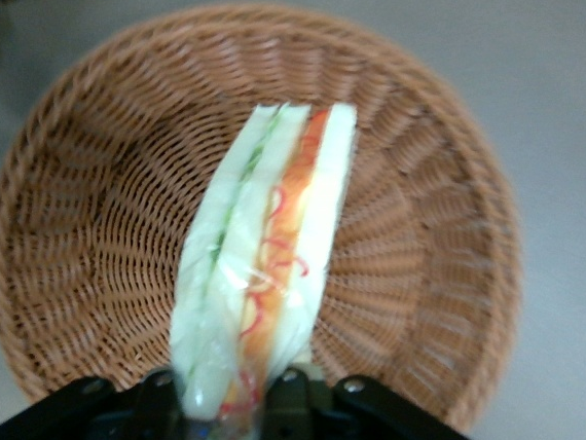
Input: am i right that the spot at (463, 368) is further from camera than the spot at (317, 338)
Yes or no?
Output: No.
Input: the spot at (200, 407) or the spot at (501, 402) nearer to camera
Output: Closer: the spot at (200, 407)
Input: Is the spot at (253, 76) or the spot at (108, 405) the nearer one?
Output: The spot at (108, 405) is closer to the camera.
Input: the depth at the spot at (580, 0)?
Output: Roughly 243 mm from the viewpoint.
